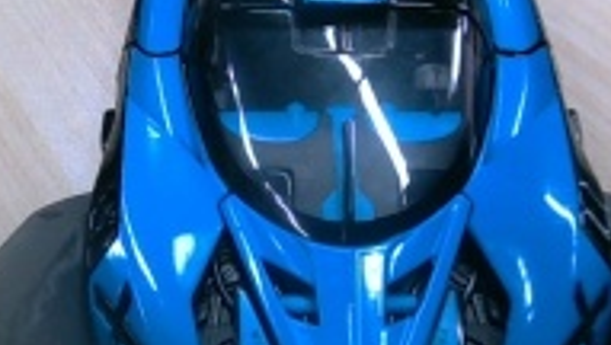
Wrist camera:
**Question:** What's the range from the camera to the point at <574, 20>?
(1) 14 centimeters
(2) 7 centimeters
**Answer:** (1)

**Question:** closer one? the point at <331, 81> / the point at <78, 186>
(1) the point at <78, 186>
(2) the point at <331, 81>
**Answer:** (2)

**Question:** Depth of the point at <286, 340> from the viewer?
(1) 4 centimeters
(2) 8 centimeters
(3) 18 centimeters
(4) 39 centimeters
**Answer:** (2)

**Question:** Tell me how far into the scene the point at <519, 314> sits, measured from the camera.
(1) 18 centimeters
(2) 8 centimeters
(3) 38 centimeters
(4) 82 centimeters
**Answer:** (2)

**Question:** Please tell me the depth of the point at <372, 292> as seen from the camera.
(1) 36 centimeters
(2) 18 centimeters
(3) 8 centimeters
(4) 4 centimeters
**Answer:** (3)

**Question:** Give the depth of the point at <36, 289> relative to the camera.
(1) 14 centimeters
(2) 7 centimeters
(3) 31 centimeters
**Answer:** (2)

